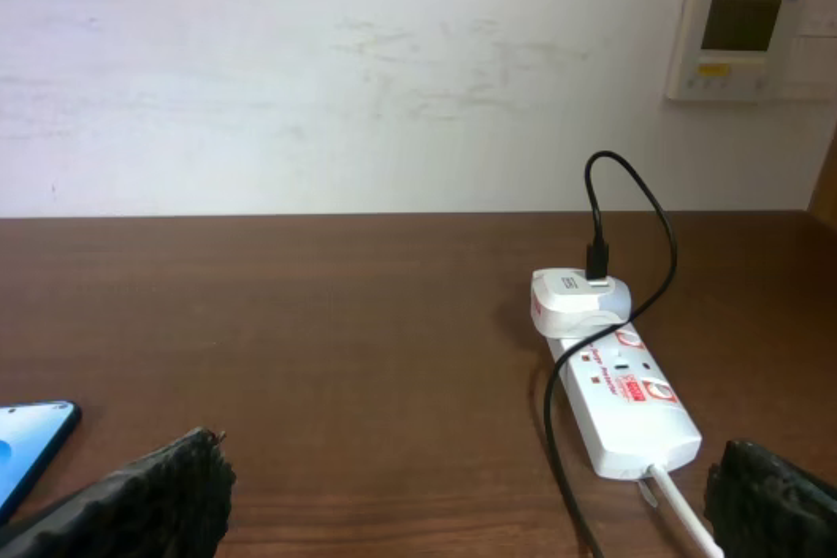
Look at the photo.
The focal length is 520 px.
Prompt: Left or right: where is the phone relative to the jaws?
(A) right
(B) left
Response: B

Prompt: Distance the end effector must still advance to draw level with the phone?
(A) 29.4 cm
(B) 15.7 cm
(C) 102.7 cm
(D) 55.0 cm
Response: B

